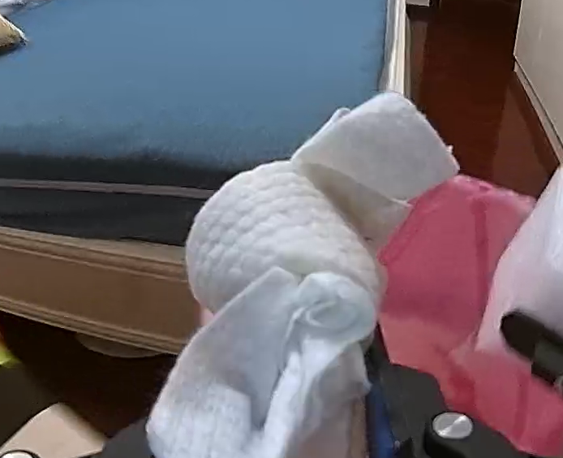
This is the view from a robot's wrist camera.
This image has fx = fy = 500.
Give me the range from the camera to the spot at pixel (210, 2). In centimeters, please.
137.5 centimeters.
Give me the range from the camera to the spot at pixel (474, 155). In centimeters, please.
185.4 centimeters.
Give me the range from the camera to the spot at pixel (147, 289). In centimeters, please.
81.2 centimeters.
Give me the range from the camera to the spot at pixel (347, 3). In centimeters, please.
133.3 centimeters.
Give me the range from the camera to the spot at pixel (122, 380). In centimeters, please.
104.8 centimeters.
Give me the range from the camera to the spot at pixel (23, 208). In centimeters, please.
78.1 centimeters.
